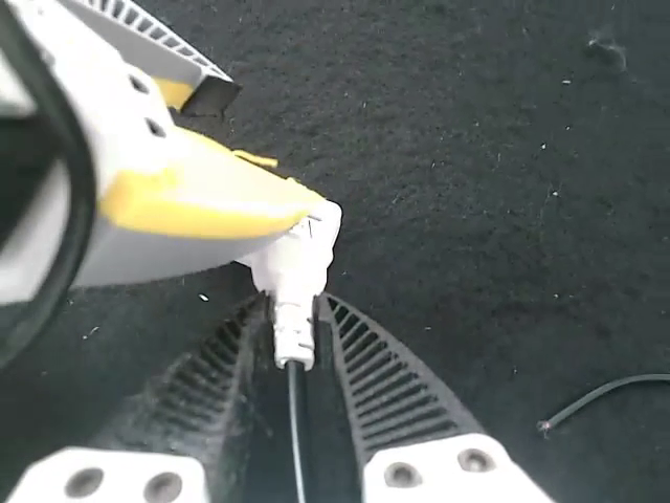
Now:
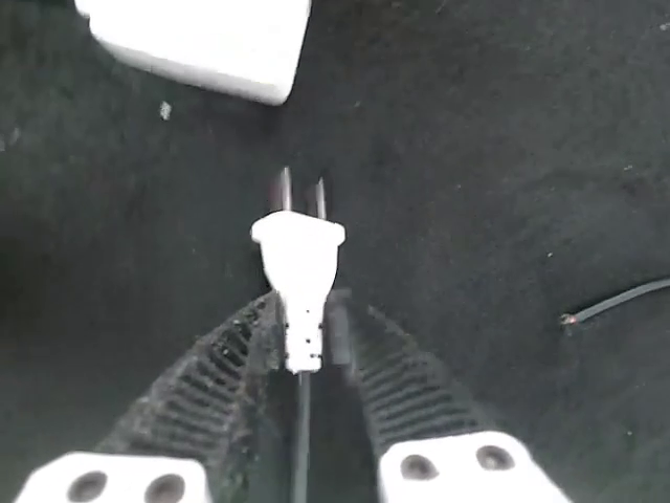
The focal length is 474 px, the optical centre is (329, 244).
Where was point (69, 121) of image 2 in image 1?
[140, 321]
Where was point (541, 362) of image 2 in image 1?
[536, 468]
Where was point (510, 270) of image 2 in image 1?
[487, 390]
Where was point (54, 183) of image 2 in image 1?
[128, 368]
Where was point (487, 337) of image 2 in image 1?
hidden
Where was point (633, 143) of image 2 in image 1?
[554, 278]
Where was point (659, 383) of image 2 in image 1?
[645, 473]
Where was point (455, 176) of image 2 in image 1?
[426, 320]
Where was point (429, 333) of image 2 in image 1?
hidden
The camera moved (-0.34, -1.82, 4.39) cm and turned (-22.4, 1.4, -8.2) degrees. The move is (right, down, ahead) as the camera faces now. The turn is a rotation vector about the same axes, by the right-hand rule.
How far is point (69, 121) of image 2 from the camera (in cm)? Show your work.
Same point in image 1: (140, 321)
Lens distortion: small
Corrected for the turn = (140, 321) rotated by (22.4, -1.4, 8.2) degrees = (126, 103)
Parallax in x = 126 - 69 = 57 px
Pixels from centre = 126 - 329 = -203 px
Depth = (focal length * move right - pixels from centre * move ahead) / parallax = (474 * (-0.34) - (-203) * 4.39) / 57 = (-161.16 - (-891.17)) / 57 = 730.01 / 57 = 12.8 cm
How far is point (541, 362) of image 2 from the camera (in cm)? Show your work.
Same point in image 1: (536, 468)
Lens distortion: small
Corrected for the turn = (536, 468) rotated by (22.4, -1.4, 8.2) degrees = (484, 290)
Parallax in y = 290 - 362 = -72 px
Pixels from centre = 290 - 244 = 46 px
Depth = (focal length * move down - pixels from centre * move ahead) / parallax = (474 * (-1.82) - 46 * 4.39) / (-72) = (-862.68 - 201.94) / (-72) = -1064.62 / (-72) = 14.8 cm
